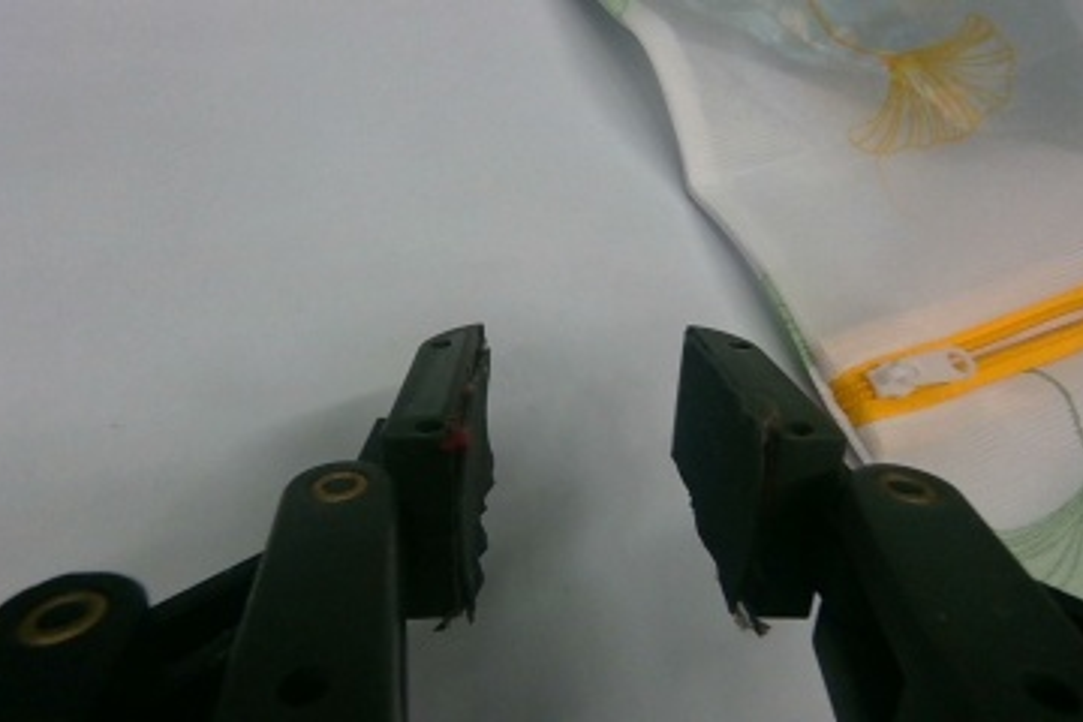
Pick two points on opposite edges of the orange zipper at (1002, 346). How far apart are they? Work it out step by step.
True size ≈ 1.5 cm
Edges: (993, 319), (1013, 375)
Apparent size = √((1013 − 993)² + (375 − 319)²) = 59 px
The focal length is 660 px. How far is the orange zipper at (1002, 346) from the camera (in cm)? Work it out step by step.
Distance = focal length × true size ÷ apparent size = 660 × 1.5 ÷ 59 = 16.8 cm
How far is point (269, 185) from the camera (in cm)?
16.5
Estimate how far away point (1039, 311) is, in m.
0.17
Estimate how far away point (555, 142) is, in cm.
18.1
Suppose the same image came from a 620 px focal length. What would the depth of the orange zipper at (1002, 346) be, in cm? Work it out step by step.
Distance = focal length × true size ÷ apparent size = 620 × 1.5 ÷ 59 = 15.8 cm
